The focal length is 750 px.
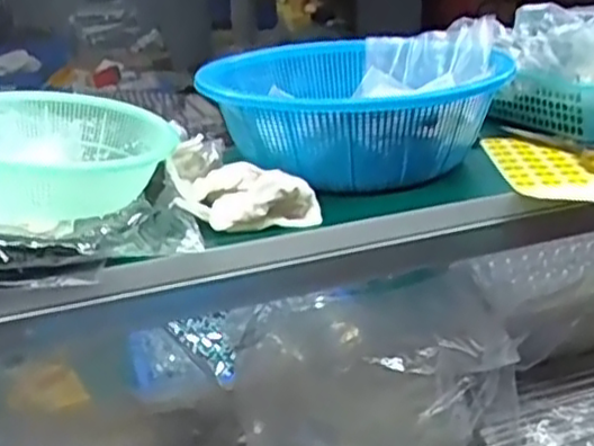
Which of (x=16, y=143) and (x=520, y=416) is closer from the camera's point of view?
(x=16, y=143)

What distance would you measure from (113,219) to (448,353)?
0.318 metres

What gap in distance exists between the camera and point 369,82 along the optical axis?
0.807 m

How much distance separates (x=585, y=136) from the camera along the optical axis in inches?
27.84

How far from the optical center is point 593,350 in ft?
2.828

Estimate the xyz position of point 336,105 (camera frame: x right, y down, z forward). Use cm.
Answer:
(3.0, -8.8, 56.0)

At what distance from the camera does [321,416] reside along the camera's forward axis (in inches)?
27.04

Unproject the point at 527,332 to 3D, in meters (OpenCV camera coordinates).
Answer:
(0.256, 0.122, 0.823)

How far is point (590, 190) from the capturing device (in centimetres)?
60.7

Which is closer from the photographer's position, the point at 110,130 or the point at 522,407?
the point at 110,130

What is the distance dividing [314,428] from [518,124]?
37.5cm

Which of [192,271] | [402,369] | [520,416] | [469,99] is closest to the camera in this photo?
[192,271]

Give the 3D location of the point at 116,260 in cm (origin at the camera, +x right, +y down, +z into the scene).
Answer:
(-12.0, 2.5, 50.1)

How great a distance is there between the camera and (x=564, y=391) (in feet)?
2.682

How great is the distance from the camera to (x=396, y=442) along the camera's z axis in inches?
27.94

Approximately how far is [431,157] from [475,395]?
252 millimetres

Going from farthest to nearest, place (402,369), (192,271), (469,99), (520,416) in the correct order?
(520,416) → (402,369) → (469,99) → (192,271)

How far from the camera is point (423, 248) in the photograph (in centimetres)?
60.1

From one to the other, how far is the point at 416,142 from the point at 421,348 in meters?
0.193

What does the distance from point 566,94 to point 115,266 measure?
0.469m

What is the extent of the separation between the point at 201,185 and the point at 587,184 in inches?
12.52

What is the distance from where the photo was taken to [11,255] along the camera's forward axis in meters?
0.483
